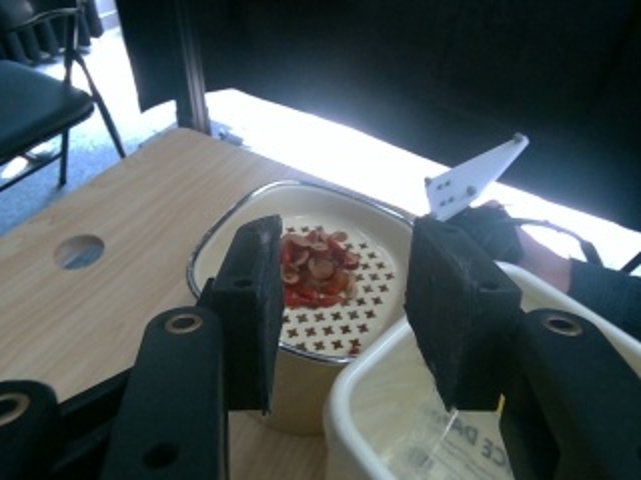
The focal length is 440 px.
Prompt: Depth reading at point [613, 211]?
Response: 116.6 centimeters.

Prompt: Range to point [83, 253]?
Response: 44.2 centimeters.

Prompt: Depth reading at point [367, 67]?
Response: 128.3 centimeters.

